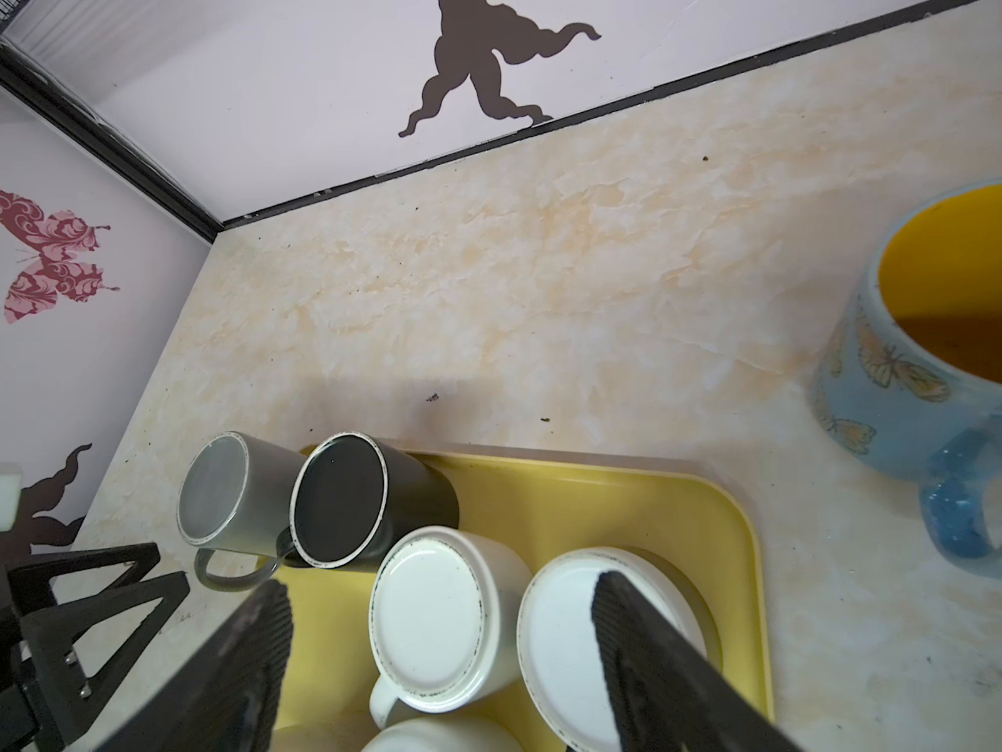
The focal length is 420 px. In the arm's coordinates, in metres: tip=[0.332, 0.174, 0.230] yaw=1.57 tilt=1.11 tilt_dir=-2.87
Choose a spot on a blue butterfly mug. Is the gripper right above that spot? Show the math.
Blue butterfly mug: at (935, 385)
Where the gripper would land: (563, 619)
Gap right in the picture ≈ 0.147 m
Gap up in the picture ≈ 0.064 m
Picture right, in the arm's axes = (cos(yaw), sin(yaw)) = (cos(1.57), sin(1.57)) = (0.001, 1.000)
Picture up, in the arm's axes = (-sin(yaw), cos(yaw)) = (-1.000, 0.001)
Move = gap right × picture right + gap up × picture up = 0.147 × (0.001, 1.000) + 0.064 × (-1.000, 0.001) = (-0.064, 0.147) m
New position = tip + move = (0.332, 0.174) + (-0.064, 0.147) = (0.268, 0.321) m
Distance to move = √((-0.064)² + 0.147²) = 0.160 m
Lined up (within 0.02 m)? 0.160 ≥ 0.02, so no
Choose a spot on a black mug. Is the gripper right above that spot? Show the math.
Black mug: at (367, 494)
Where the gripper would land: (563, 619)
Gap right in the picture ≈ -0.111 m
Gap up in the picture ≈ 0.066 m
Picture right, in the arm's axes = (cos(yaw), sin(yaw)) = (cos(1.57), sin(1.57)) = (0.001, 1.000)
Picture up, in the arm's axes = (-sin(yaw), cos(yaw)) = (-1.000, 0.001)
Move = gap right × picture right + gap up × picture up = -0.111 × (0.001, 1.000) + 0.066 × (-1.000, 0.001) = (-0.066, -0.111) m
New position = tip + move = (0.332, 0.174) + (-0.066, -0.111) = (0.266, 0.063) m
Distance to move = √((-0.066)² + (-0.111)²) = 0.129 m
Lined up (within 0.02 m)? 0.129 ≥ 0.02, so no
